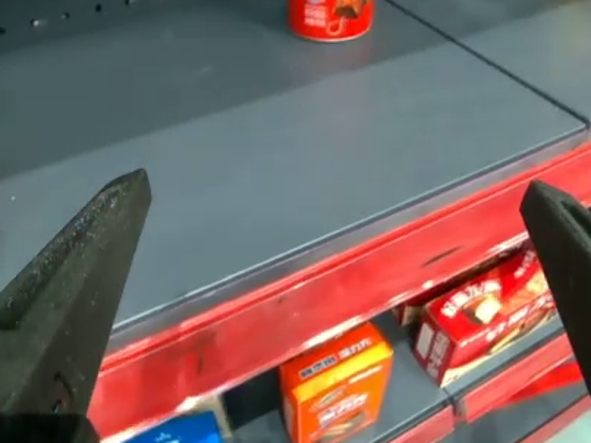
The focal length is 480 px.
**Question:** If you measured from the camera, how much farther would point [374, 19] be than point [443, 110]?
1. 8.0 centimetres
2. 2.0 centimetres
3. 4.0 centimetres
4. 1.0 centimetres
**Answer:** 1

**Question:** What is the depth value of point [461, 63]?
1. 34.6 centimetres
2. 49.0 centimetres
3. 17.3 centimetres
4. 24.5 centimetres
**Answer:** 1

**Question:** In this picture, how far from the camera is point [160, 338]?
1. 21.1 centimetres
2. 75.3 centimetres
3. 39.9 centimetres
4. 11.2 centimetres
**Answer:** 1

**Question:** what depth is point [160, 34] at
1. 26.8 centimetres
2. 37.8 centimetres
**Answer:** 2

**Question:** nearer the camera? point [97, 298] or point [311, 43]
1. point [97, 298]
2. point [311, 43]
**Answer:** 1

